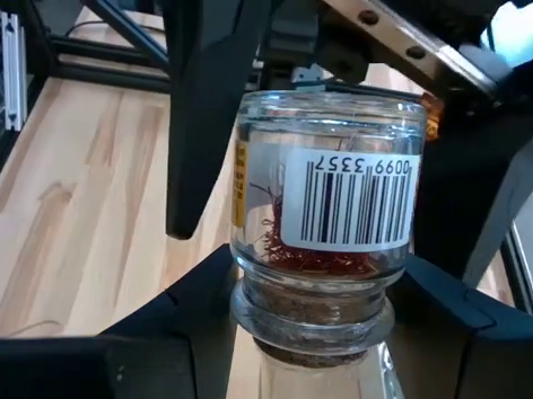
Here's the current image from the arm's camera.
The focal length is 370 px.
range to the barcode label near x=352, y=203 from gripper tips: 1.8 in
